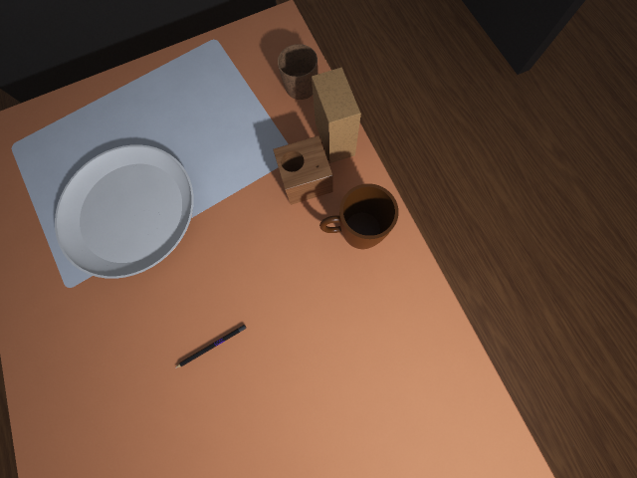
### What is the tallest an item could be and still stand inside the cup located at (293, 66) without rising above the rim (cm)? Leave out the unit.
5.8

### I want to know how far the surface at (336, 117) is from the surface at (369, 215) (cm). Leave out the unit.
16.6

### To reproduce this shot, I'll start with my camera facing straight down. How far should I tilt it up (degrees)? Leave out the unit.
14

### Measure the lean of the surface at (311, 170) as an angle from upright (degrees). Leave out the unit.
89

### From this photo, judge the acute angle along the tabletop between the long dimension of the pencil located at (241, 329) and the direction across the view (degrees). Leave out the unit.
30

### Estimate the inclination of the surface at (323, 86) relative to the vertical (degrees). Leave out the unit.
90

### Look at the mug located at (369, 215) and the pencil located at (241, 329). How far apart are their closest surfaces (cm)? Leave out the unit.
19.0

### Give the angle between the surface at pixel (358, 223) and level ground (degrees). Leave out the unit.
0

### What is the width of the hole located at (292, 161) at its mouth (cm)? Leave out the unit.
3.6

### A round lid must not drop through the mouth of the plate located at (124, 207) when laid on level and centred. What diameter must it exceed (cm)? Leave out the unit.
23.2

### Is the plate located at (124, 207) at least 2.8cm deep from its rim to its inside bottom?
Nope.

